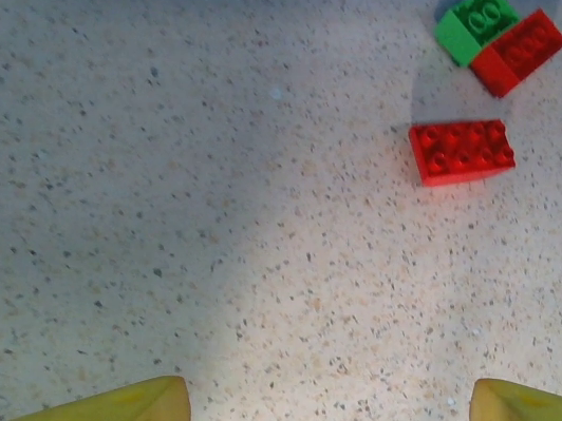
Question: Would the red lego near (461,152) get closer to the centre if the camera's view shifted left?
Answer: no

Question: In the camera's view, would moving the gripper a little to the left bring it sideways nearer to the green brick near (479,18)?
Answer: no

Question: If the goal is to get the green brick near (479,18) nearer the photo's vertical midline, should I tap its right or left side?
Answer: right

